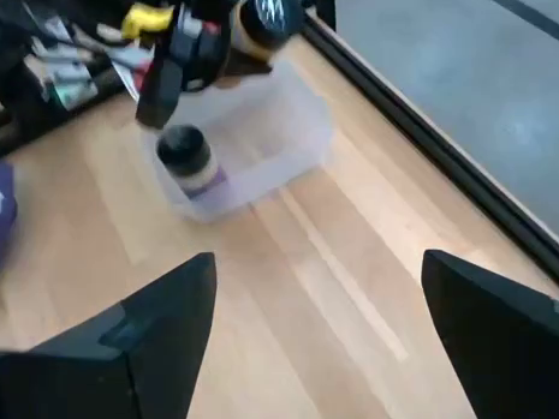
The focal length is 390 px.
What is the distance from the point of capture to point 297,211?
43.5cm

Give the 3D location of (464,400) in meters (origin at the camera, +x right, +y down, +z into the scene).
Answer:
(0.160, 0.165, 0.334)

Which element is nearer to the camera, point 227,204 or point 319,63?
point 227,204

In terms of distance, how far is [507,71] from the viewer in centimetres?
165.7

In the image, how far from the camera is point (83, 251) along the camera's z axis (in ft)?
1.49

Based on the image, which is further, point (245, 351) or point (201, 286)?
point (245, 351)

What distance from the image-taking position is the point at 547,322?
0.213 feet

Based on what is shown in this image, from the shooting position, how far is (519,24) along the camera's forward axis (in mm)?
1758

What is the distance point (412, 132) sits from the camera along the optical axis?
449mm

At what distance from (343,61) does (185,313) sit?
49.4 centimetres

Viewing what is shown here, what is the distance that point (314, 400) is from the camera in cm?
35.1

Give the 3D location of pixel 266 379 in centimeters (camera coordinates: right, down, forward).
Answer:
(-1.2, 15.9, 36.4)

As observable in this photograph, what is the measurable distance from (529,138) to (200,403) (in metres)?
1.62

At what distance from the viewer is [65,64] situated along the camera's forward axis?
0.56 m

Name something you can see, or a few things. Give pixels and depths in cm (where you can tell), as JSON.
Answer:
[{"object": "dark-lidded jar", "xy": [186, 153], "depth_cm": 34.6}, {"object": "clear bin", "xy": [279, 133]}]

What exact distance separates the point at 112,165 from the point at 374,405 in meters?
0.41

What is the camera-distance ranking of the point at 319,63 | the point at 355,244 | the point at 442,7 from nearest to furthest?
the point at 355,244, the point at 319,63, the point at 442,7

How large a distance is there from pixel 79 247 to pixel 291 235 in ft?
0.82
